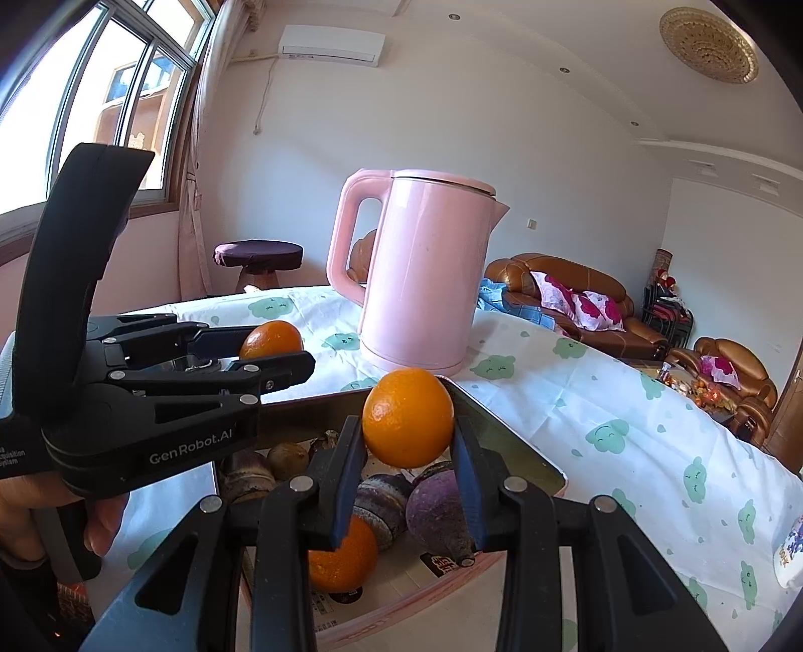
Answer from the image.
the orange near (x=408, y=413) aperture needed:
3.3 cm.
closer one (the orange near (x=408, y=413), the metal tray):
The orange.
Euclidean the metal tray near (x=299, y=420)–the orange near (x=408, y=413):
13.3 cm.
